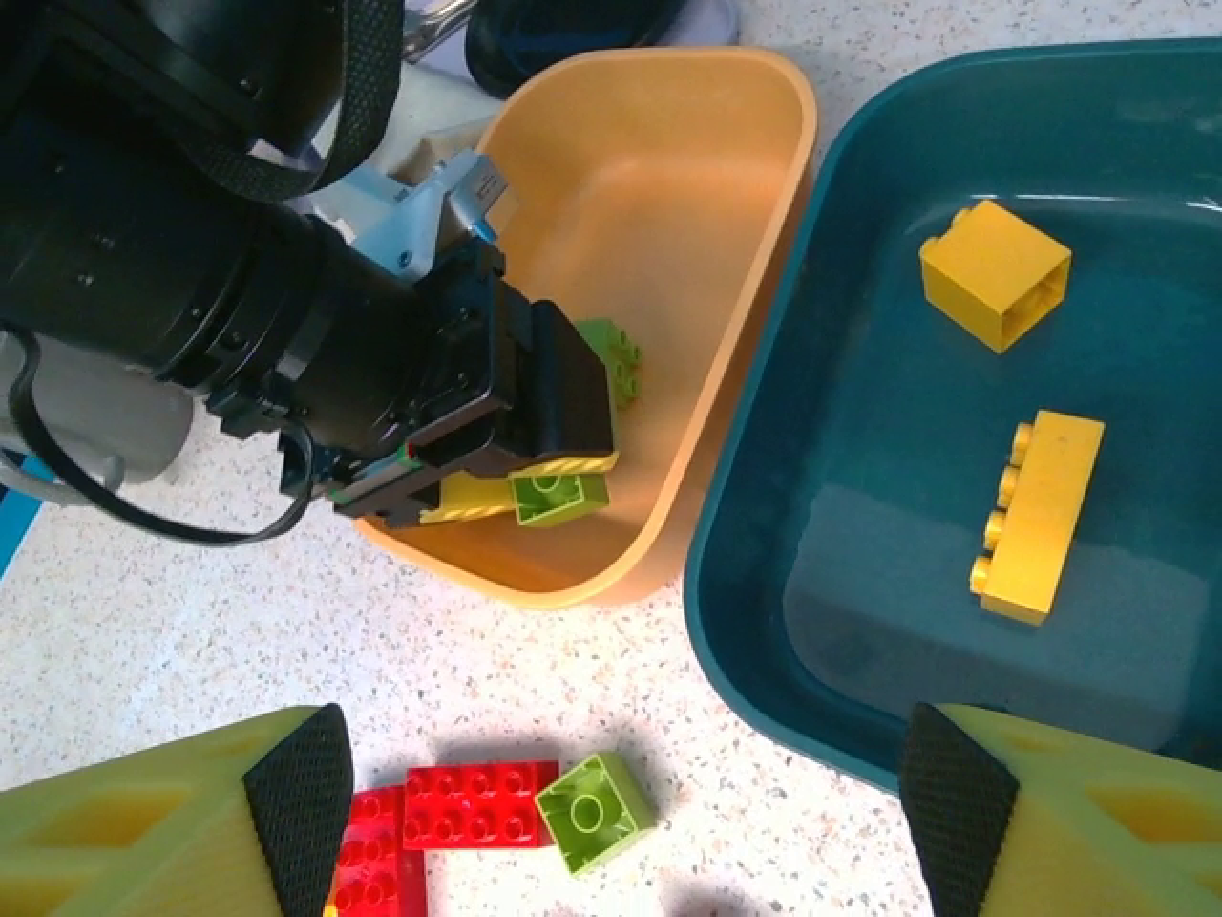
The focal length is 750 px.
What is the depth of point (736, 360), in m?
0.264
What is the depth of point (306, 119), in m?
0.165
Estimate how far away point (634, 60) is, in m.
0.330
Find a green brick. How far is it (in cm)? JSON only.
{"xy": [596, 810], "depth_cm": 28.1}
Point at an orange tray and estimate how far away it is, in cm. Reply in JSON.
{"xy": [655, 163], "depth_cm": 38.1}
